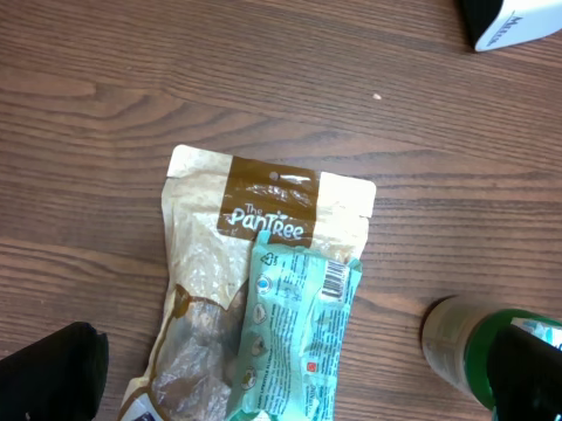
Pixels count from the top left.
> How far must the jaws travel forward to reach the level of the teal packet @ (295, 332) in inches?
4.3 inches
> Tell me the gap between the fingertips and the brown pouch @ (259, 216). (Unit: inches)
7.1 inches
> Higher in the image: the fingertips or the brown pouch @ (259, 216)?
the brown pouch @ (259, 216)
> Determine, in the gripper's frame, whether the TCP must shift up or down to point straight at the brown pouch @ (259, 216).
down
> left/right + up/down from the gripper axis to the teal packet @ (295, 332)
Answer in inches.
0.3 inches right; 4.0 inches down
